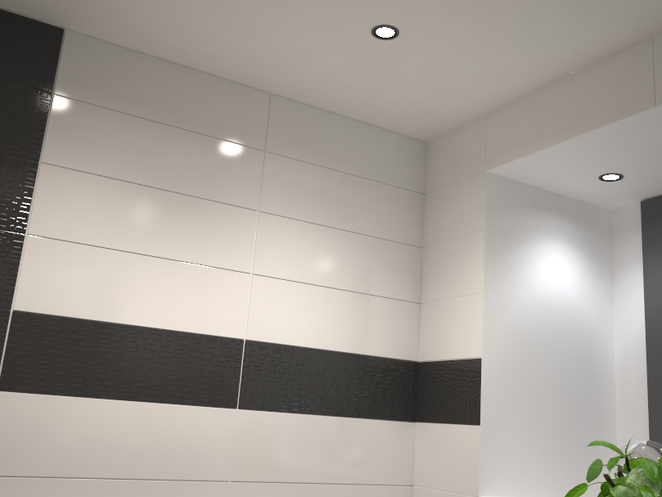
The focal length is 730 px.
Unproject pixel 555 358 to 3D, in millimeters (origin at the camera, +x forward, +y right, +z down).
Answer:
(3292, 1024, 500)

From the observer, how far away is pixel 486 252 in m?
3.19

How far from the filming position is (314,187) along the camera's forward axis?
3.34 meters

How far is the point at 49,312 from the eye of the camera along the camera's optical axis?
2681 millimetres

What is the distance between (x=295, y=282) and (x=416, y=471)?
1028mm

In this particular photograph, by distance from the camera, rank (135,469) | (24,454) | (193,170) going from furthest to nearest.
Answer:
(193,170) → (135,469) → (24,454)

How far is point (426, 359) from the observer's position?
3402 mm

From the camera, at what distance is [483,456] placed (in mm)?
2991

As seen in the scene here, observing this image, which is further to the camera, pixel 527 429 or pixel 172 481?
pixel 527 429

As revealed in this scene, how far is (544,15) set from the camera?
8.26 ft

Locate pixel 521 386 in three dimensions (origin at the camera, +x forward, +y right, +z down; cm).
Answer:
(316, 83, 60)

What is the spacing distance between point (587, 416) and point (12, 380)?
2439 mm

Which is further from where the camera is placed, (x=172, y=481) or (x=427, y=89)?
(x=427, y=89)

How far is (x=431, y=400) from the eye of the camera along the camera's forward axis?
3.32 meters

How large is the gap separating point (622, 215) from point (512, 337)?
37.8 inches

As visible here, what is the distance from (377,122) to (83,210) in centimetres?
146

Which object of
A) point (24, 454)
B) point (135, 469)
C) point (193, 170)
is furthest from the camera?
point (193, 170)

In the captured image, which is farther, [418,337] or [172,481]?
[418,337]

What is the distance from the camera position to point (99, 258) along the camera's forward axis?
9.19 ft

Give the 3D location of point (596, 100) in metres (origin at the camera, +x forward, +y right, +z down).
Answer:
(2.76, 1.03, -0.57)

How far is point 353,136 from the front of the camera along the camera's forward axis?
138 inches

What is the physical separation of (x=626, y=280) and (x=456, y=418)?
113 centimetres

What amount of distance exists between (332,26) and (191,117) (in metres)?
0.76
